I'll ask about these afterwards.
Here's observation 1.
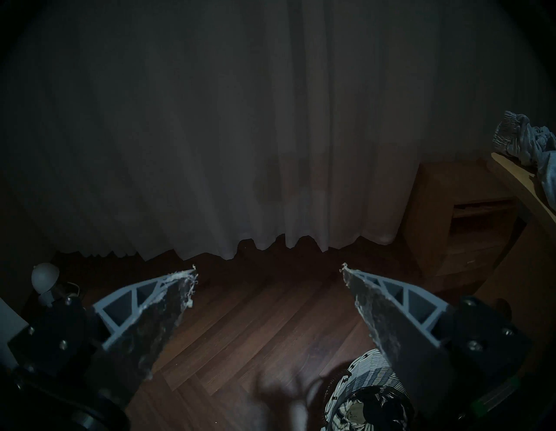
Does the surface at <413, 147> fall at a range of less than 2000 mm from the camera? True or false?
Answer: true
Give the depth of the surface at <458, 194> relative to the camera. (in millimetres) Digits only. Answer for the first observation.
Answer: 703
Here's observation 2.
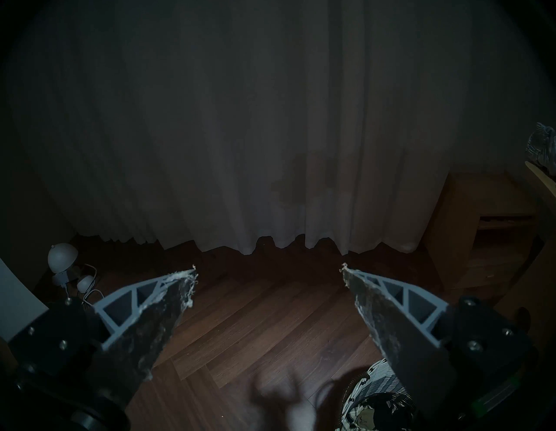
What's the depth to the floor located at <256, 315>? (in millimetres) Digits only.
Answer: 855
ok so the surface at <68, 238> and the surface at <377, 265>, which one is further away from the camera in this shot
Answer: surface at <68, 238>
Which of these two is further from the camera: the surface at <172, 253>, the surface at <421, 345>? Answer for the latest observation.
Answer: surface at <172, 253>
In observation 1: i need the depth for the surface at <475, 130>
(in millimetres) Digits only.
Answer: 737
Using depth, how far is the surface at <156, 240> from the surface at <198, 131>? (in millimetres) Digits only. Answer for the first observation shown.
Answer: 676
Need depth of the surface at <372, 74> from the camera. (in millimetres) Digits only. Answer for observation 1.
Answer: 620
